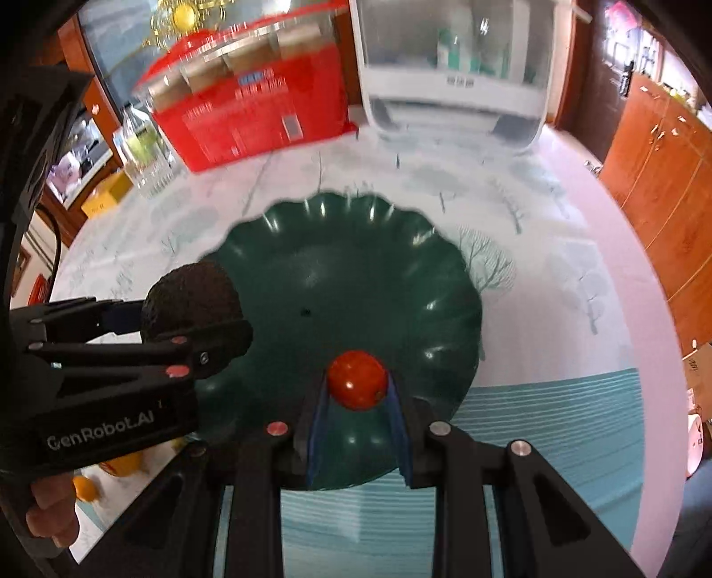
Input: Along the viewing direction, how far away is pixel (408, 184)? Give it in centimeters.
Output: 27.5 centimeters
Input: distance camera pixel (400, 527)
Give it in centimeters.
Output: 12.9 centimeters
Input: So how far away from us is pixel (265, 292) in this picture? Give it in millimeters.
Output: 217 millimeters
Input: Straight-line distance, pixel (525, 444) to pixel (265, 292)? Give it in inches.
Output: 8.1 inches
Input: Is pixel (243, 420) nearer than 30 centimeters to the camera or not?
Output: yes
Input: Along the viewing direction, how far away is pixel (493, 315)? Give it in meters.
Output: 0.191 meters
